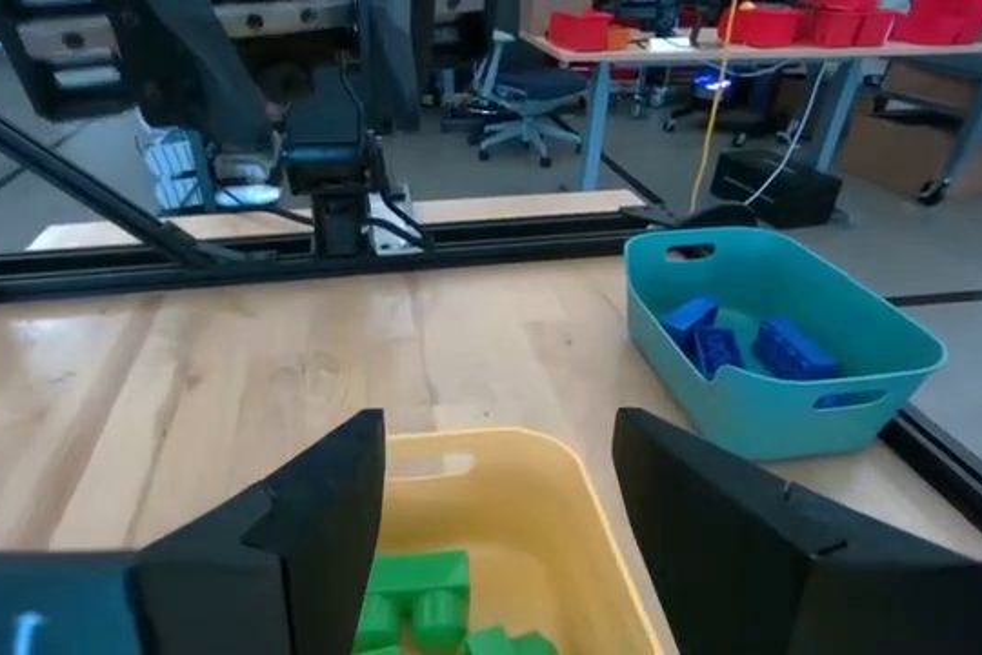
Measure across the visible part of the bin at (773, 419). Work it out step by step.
Actual size ≈ 20.5 cm
Edges: (626, 256), (881, 426)
Size in the image = √((881 − 626)² + (426 − 256)²) = 306 px
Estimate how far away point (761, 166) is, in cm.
269.6
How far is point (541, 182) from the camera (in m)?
3.074
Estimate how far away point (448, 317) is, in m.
0.517
